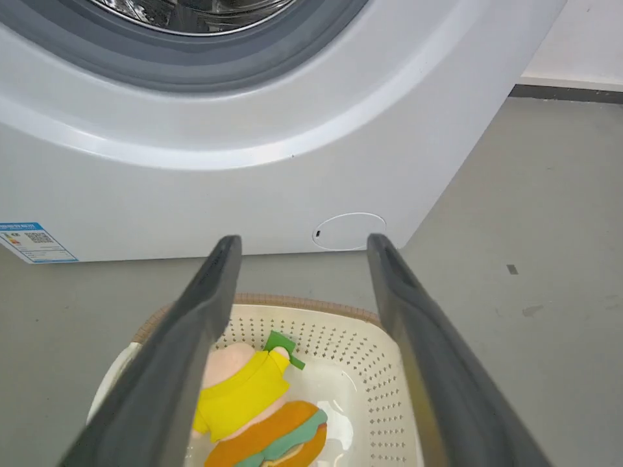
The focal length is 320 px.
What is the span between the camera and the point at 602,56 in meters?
0.820

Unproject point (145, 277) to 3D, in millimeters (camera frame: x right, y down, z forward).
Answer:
(-270, 72, 513)

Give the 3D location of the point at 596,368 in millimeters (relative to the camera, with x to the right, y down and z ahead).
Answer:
(460, 219, 498)

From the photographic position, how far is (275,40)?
261mm

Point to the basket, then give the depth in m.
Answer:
(372, 363), 0.398 m

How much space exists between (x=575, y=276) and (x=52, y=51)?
2.714 ft

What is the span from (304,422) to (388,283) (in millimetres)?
327

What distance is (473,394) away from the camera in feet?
0.187

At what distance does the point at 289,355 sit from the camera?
0.420m

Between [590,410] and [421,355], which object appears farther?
[590,410]

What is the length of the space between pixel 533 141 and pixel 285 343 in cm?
81.8

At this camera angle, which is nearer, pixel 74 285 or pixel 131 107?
pixel 131 107

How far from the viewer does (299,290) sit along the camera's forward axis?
52.4 centimetres

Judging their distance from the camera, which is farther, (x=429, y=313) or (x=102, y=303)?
(x=102, y=303)

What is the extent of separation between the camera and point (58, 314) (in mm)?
472

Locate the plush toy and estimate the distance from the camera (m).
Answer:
(243, 388), 0.362 m

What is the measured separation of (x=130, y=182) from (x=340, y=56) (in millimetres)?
259

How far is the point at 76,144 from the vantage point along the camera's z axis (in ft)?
0.995

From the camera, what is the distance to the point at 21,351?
0.440m
